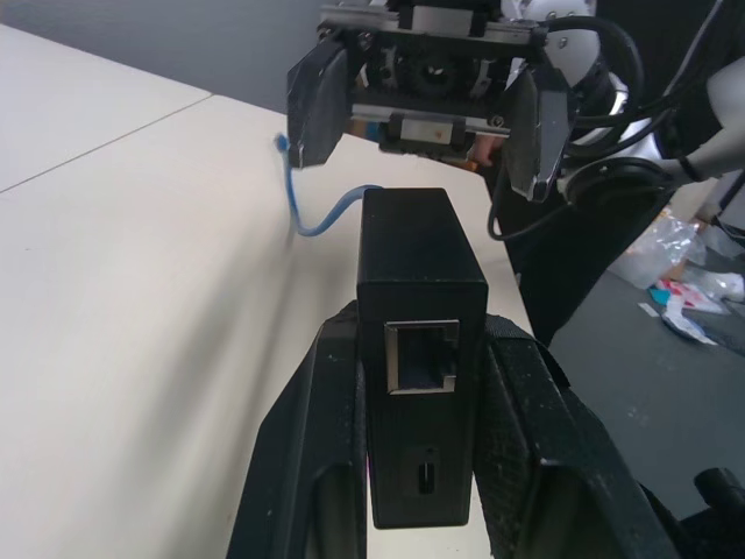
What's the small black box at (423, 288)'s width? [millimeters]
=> 19 mm
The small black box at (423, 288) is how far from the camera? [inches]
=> 2.8 in
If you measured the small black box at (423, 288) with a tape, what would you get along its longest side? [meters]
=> 0.079 m
